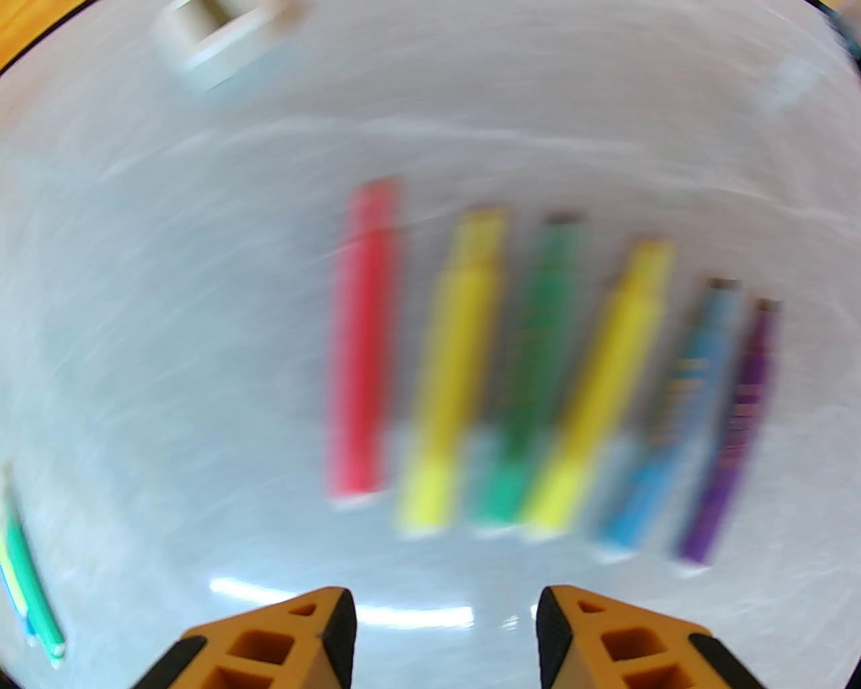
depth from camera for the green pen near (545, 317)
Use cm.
15.5 cm

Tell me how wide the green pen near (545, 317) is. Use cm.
2.2 cm

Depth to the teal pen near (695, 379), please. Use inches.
6.2 in

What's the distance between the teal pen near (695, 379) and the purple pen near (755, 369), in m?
0.034 m

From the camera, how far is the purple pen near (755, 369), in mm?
156 mm

